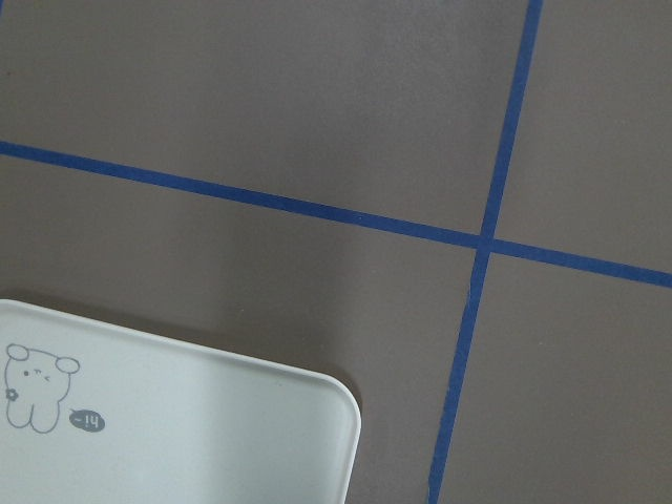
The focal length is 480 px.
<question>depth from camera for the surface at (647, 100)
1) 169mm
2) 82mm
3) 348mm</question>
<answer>3</answer>
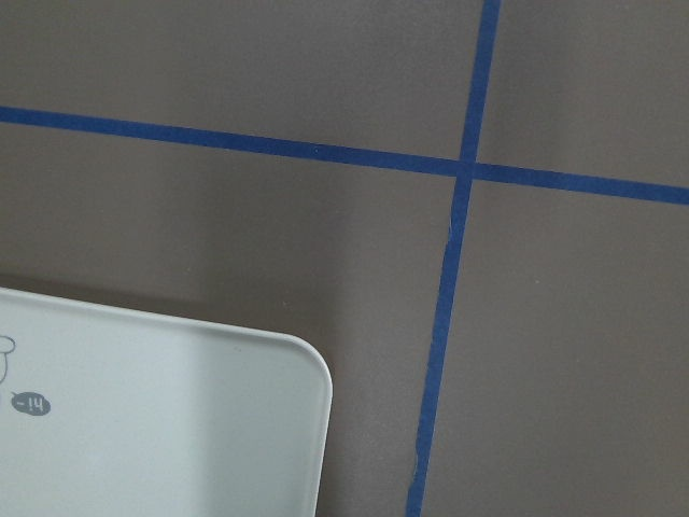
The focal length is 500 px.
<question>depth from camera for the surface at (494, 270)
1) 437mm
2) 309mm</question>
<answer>2</answer>
